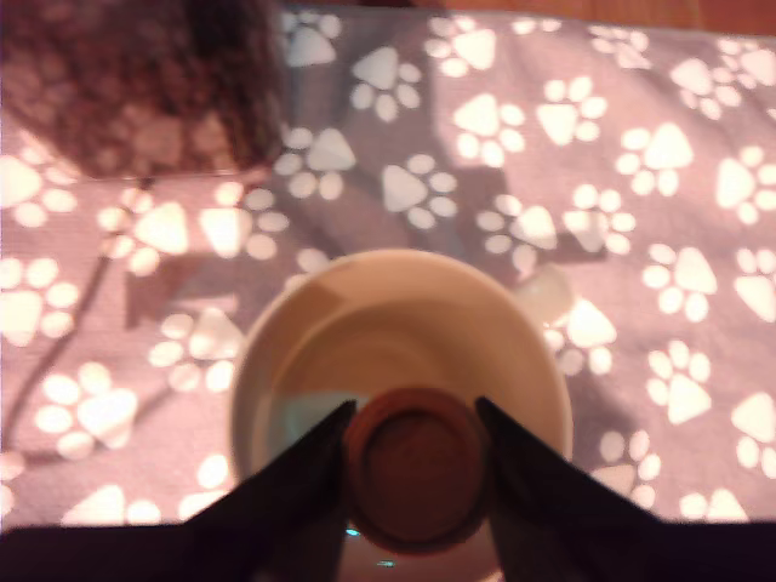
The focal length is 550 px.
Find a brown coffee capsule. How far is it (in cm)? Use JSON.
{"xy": [417, 467], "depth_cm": 9.9}
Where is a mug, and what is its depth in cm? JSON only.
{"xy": [272, 364], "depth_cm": 15.4}
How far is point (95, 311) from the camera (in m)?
0.198
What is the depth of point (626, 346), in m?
0.221
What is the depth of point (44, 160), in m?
0.207
